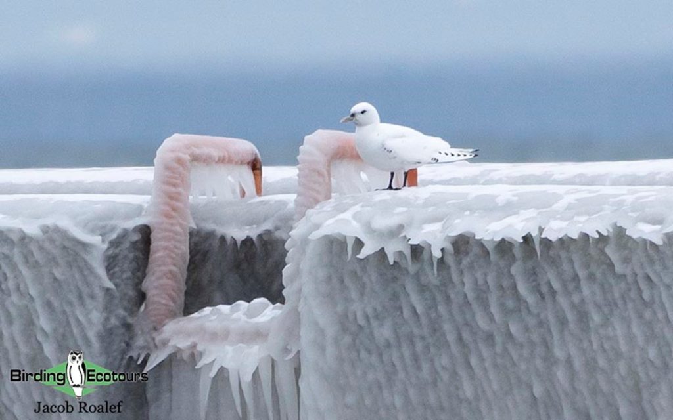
Looking at the frozen pipe at (x=179, y=216), how wide is it?
roughly 0.32 metres

length the frozen pipe at (x=179, y=216) please
roughly 0.58 metres

